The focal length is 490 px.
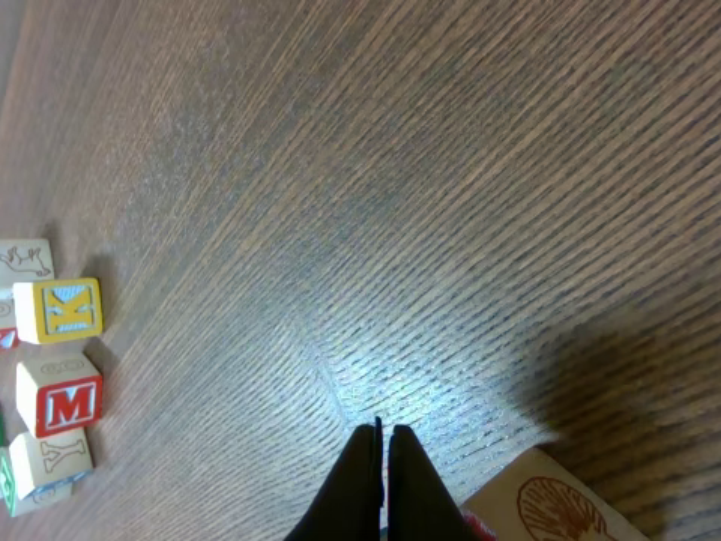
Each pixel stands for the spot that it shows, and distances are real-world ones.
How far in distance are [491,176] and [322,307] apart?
2.53 inches

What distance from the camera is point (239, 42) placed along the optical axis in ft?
0.539

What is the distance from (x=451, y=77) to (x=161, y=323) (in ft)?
0.532

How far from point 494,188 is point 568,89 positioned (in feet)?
0.080

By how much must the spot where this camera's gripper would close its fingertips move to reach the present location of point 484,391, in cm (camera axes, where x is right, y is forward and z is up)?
(2.4, 1.6, 0.7)

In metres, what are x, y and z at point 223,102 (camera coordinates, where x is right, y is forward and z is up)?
(-0.048, 0.172, 0.059)

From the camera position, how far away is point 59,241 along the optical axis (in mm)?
291

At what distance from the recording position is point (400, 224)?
0.124 metres

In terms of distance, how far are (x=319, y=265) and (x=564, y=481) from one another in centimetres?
8.5

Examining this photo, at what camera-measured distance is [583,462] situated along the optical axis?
9.6cm

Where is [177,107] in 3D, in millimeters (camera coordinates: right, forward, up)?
(-71, 193, 64)

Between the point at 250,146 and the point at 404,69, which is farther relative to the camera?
the point at 250,146

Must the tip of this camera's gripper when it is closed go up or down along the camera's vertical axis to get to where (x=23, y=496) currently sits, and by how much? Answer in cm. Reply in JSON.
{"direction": "down", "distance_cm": 8.6}

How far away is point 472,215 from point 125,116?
184 millimetres

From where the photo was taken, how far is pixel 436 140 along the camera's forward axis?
0.115 metres

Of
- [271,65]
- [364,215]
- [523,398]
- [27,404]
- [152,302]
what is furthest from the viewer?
[27,404]

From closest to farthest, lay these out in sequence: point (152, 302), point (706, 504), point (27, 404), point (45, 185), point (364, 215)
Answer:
point (706, 504) → point (364, 215) → point (152, 302) → point (27, 404) → point (45, 185)

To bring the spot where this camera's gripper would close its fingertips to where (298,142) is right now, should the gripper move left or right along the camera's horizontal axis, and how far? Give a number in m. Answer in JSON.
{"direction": "left", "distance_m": 0.023}

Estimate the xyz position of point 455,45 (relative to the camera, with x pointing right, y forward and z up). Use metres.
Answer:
(0.022, 0.110, 0.051)

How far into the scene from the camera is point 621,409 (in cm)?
9.1

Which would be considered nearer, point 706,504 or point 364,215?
point 706,504

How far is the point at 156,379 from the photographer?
0.719 ft

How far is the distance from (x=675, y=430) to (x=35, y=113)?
362mm

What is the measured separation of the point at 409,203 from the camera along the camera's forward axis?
12.2 cm

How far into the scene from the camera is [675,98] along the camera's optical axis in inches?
3.22

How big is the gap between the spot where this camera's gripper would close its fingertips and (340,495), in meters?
0.030

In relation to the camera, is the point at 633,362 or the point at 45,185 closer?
the point at 633,362
